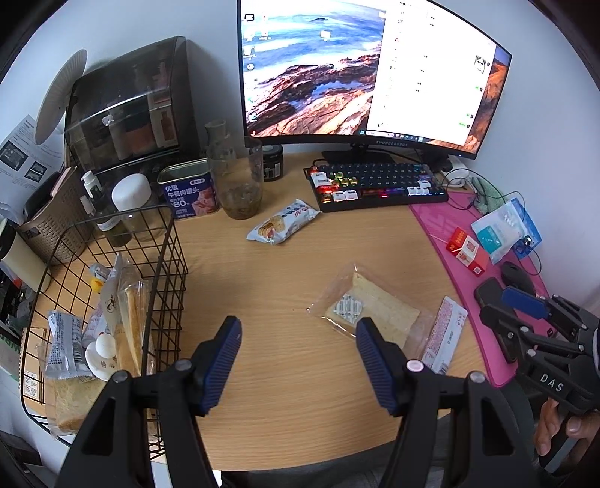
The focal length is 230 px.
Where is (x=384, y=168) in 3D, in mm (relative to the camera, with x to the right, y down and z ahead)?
(187, -186, 446)

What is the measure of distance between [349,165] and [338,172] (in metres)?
0.032

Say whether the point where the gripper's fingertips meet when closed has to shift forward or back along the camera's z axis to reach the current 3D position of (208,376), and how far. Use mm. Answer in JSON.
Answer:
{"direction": "back", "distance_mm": 61}

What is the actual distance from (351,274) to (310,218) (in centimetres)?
11.3

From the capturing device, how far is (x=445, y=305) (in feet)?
0.960

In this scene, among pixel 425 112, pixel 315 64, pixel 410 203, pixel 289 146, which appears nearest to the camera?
pixel 315 64

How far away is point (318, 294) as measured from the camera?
12.00 inches

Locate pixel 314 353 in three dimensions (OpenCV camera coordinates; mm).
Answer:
(20, 117, 256)

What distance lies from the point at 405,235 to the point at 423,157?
1.076 feet

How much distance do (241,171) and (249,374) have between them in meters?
0.264

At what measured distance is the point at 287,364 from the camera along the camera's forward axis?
0.811ft

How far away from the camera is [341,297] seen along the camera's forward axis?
281mm

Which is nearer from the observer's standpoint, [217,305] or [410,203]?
[217,305]

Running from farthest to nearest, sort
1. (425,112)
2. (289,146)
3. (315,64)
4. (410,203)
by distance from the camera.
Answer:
(289,146), (410,203), (425,112), (315,64)

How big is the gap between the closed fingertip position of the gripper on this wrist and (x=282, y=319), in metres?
0.159

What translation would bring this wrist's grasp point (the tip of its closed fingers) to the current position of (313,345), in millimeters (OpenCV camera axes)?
(20, 74, 132)

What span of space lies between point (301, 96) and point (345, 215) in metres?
0.219

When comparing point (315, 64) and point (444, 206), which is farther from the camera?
point (444, 206)

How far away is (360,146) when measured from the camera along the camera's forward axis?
0.520 m

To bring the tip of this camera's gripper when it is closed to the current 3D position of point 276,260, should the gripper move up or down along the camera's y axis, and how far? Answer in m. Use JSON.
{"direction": "up", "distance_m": 0.027}

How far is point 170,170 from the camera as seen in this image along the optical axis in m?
0.339

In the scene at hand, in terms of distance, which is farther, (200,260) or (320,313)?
(200,260)

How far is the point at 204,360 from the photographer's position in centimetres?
7.8

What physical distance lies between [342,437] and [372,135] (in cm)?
47.0

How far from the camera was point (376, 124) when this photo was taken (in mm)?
352

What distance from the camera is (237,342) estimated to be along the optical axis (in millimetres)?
108

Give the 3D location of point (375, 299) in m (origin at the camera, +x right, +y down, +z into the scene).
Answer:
(0.100, 0.056, 0.280)
